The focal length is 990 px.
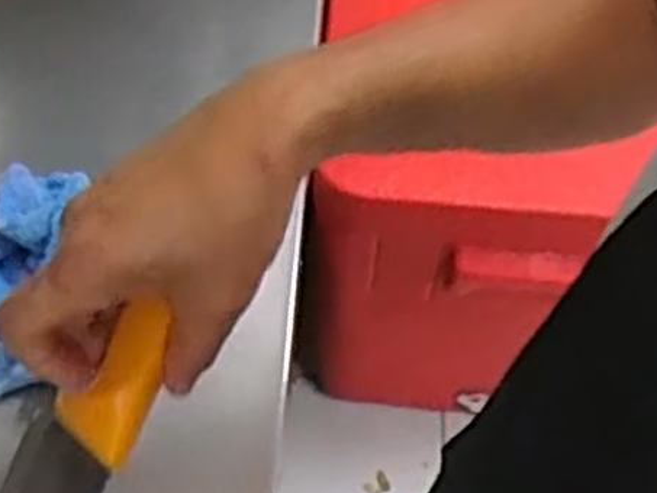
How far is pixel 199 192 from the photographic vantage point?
0.385 m

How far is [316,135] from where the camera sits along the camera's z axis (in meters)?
0.394

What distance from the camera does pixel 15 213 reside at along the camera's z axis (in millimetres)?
638

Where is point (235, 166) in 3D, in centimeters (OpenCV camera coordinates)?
(-3.7, -3.2, 38.6)

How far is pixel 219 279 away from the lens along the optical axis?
15.52 inches

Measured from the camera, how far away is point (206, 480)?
2.552ft

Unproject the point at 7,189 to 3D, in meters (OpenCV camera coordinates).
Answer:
(-0.218, -0.038, 0.653)

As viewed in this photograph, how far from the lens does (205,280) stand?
392mm

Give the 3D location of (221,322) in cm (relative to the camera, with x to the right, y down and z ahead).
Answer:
(-4.4, 3.0, 40.5)

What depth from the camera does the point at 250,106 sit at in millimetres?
393

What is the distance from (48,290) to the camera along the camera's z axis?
0.377m

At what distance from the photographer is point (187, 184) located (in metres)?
0.385
